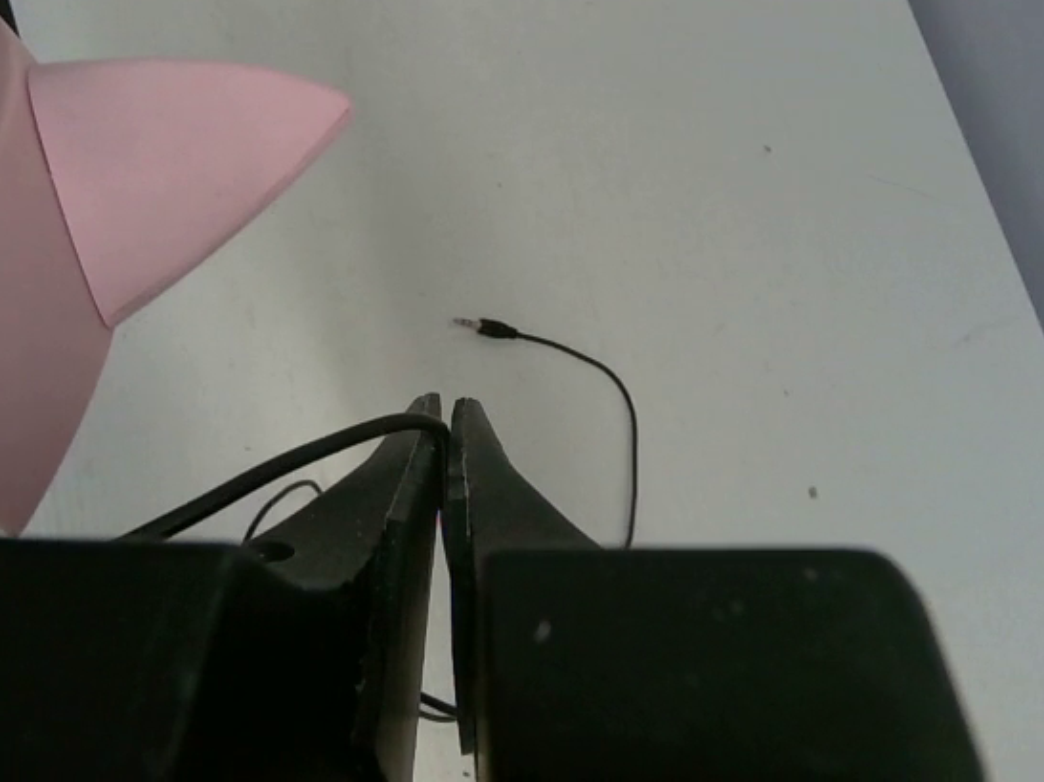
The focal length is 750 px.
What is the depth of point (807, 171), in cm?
46.5
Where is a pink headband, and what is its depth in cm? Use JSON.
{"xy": [98, 178], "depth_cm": 10.0}
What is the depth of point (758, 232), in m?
0.442
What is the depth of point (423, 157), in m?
0.394
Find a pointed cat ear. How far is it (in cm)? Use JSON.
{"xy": [169, 152], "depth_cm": 10.6}
